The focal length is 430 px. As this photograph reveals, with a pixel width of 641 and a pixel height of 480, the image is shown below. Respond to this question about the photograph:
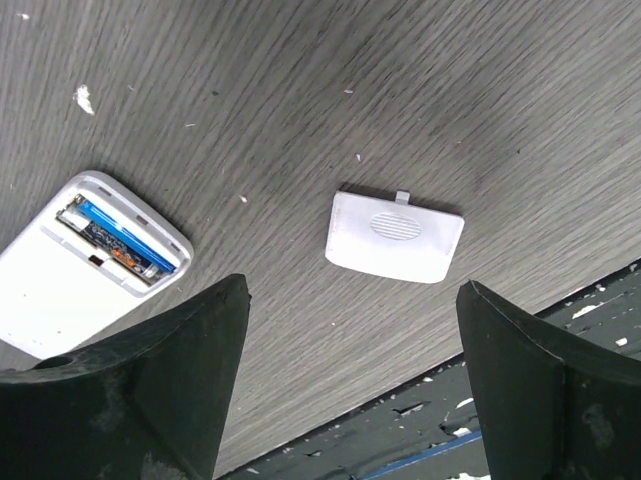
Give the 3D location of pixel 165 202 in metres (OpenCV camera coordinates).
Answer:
(-0.062, -0.015, 0.181)

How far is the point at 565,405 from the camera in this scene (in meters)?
0.069

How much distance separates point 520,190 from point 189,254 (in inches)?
5.21

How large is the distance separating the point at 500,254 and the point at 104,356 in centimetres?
13.8

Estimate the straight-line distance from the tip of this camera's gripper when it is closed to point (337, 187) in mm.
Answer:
39

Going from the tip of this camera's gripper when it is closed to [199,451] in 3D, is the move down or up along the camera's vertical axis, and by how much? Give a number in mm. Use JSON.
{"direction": "down", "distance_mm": 34}

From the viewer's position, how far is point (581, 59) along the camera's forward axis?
11.5 centimetres

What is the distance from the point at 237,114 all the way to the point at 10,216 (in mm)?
126

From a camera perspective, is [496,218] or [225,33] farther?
[496,218]

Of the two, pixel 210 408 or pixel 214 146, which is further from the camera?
pixel 214 146

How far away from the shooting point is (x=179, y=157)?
166mm

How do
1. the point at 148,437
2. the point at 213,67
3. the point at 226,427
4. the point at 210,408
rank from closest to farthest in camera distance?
the point at 148,437 → the point at 210,408 → the point at 213,67 → the point at 226,427

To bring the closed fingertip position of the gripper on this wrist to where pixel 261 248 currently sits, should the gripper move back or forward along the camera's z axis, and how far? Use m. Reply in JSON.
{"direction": "forward", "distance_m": 0.039}

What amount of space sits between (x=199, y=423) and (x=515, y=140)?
0.403 feet

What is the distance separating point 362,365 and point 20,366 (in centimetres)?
22.8

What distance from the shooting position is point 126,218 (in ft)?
0.563

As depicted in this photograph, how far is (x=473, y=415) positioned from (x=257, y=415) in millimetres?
137

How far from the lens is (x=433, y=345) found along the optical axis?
20.8cm

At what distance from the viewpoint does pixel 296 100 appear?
0.464 ft

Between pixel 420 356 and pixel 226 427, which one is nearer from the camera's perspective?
pixel 420 356

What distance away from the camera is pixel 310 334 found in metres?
0.221

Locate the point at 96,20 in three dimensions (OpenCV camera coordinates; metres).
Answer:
(-0.068, -0.067, 0.138)

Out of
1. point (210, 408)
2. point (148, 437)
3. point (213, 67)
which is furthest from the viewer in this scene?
point (213, 67)

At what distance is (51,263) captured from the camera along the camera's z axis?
192 mm

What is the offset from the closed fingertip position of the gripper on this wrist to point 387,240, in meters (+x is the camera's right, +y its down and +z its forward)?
(0.014, -0.017, 0.015)

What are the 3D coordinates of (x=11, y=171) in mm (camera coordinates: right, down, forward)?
(-124, -28, 186)

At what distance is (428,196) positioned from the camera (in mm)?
155
